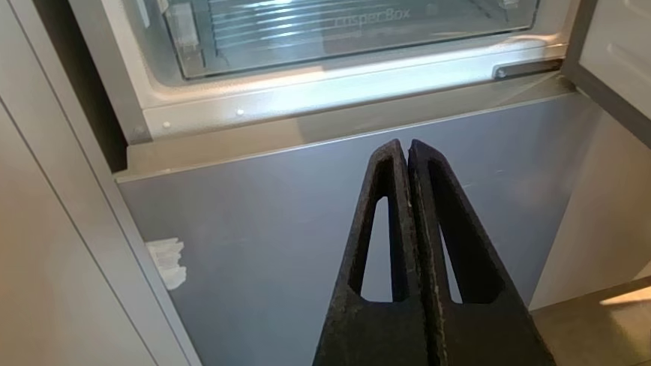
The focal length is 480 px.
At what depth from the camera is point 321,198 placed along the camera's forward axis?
22.98 inches

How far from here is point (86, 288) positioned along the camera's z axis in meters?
0.716

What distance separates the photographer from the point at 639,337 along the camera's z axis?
1158 millimetres

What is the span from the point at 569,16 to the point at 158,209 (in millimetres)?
535

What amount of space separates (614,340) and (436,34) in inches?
39.90

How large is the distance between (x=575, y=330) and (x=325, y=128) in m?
0.990

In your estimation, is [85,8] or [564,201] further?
[564,201]

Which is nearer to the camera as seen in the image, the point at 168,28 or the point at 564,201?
the point at 168,28

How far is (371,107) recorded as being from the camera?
0.570 m

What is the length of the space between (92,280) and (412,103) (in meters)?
0.506

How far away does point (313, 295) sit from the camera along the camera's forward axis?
2.337 feet

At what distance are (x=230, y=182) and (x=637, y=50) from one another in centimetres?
43.9

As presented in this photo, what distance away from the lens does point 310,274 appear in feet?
2.222

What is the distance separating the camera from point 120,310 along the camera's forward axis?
76.3cm

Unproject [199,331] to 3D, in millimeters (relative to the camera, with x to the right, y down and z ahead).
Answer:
(-178, 211, 707)

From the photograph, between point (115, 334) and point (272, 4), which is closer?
point (272, 4)

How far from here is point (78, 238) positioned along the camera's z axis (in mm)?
653

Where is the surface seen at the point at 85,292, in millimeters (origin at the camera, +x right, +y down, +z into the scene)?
(-340, 155, 719)

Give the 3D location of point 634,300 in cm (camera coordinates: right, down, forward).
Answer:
(82.8, 31.5, 122.8)

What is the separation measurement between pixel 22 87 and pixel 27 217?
184 mm

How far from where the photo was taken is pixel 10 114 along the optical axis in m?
0.523
